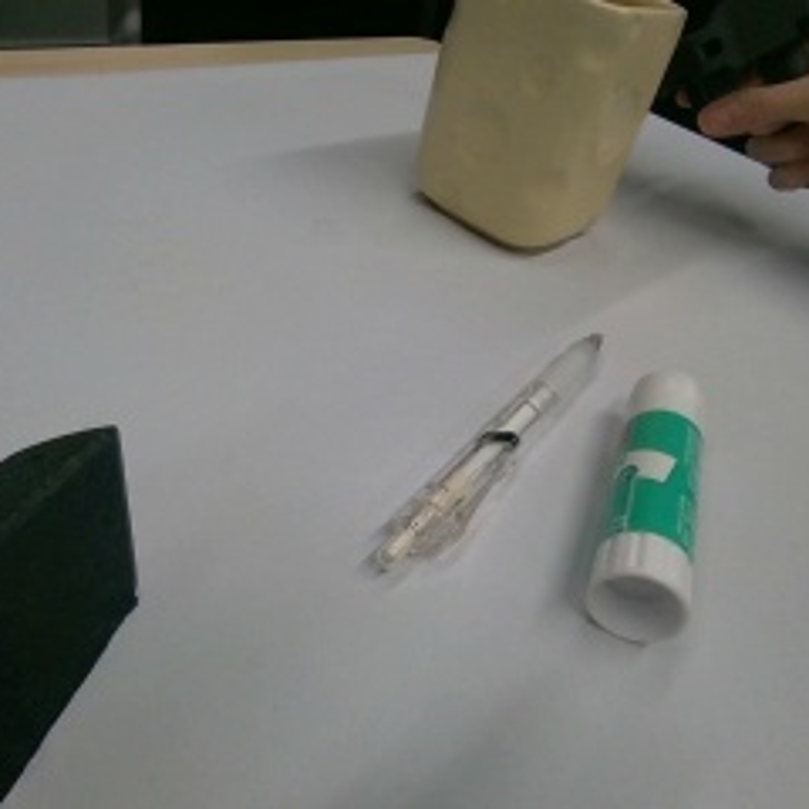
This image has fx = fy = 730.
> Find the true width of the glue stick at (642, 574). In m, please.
Approximately 0.022 m.
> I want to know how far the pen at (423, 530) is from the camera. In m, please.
It's 0.195 m away.
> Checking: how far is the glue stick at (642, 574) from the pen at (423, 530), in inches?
Roughly 2.2 in in a straight line.
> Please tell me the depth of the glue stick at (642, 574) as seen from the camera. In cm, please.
Around 17.8 cm.
